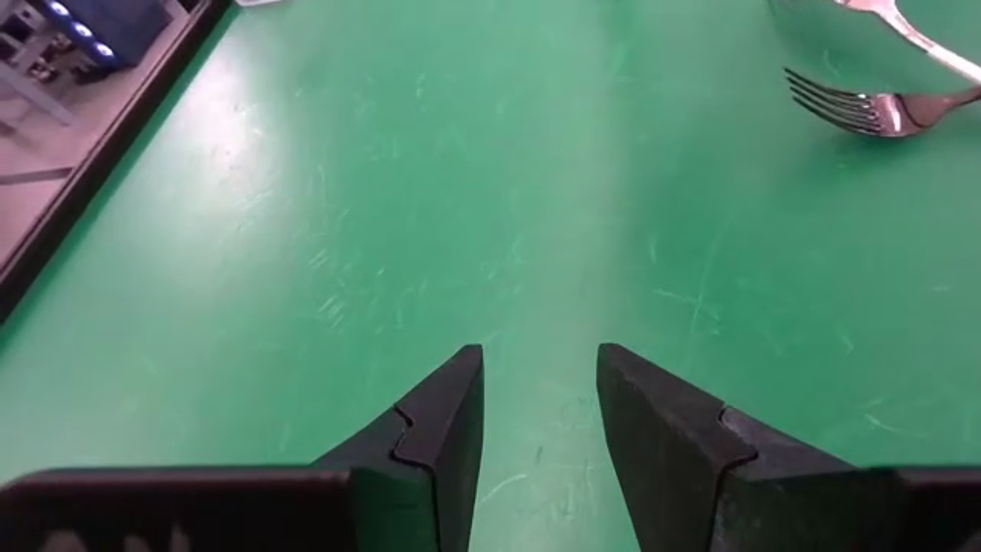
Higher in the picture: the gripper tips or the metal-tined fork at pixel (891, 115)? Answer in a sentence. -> The metal-tined fork at pixel (891, 115) is higher in the picture.
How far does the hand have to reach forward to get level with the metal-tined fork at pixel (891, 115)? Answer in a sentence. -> Measured along the approach axis, the fingertips are short of the metal-tined fork at pixel (891, 115) by 12.8 centimeters.
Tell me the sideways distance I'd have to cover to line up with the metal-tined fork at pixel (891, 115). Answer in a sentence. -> The lateral move that lines the hand up with the metal-tined fork at pixel (891, 115) is 16.0 centimeters to the right.
